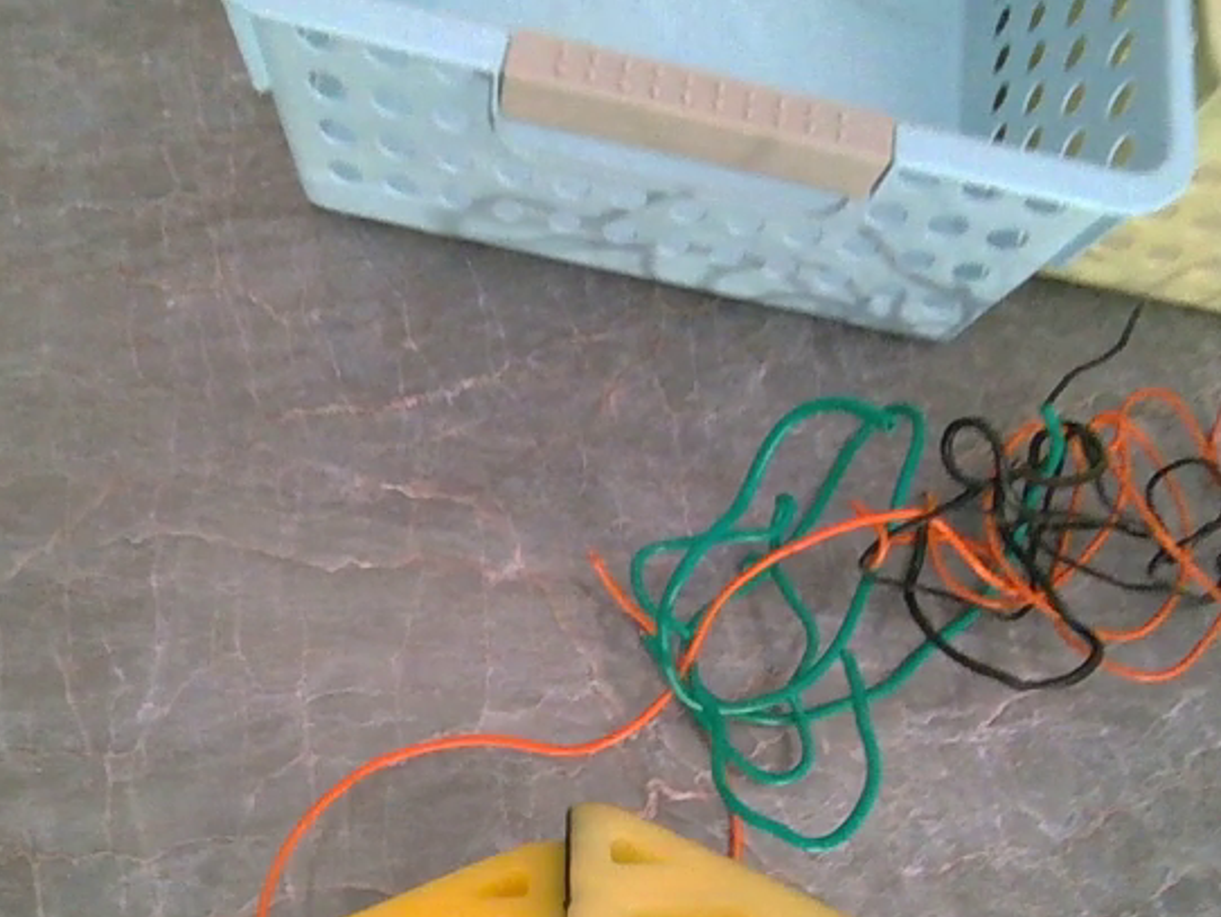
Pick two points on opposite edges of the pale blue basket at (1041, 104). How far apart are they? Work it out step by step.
Real size ~ 20.5 cm
Edge pixels: (296, 164), (1192, 164)
Apparent size = 1192 - 296 = 896 px
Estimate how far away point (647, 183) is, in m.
0.207
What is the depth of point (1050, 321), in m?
0.269
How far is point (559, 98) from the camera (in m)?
0.173
